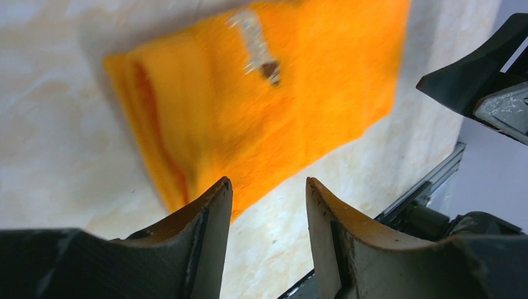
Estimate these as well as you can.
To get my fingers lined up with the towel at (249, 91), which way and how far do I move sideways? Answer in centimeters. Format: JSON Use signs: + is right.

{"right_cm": -1}

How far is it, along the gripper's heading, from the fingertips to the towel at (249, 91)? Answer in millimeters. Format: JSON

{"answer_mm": 42}

